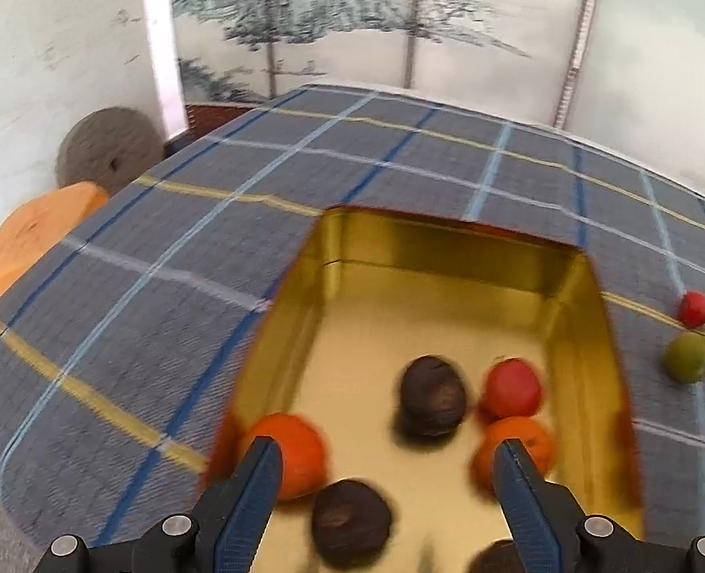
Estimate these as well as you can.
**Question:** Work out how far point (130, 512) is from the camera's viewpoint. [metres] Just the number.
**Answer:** 0.161

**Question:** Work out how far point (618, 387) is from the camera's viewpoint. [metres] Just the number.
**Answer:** 0.164

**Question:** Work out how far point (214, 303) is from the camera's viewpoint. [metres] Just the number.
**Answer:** 0.264

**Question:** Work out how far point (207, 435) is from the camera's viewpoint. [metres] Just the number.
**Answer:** 0.196

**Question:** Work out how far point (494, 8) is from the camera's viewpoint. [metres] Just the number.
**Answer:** 0.774

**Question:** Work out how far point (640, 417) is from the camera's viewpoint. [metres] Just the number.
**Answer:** 0.197

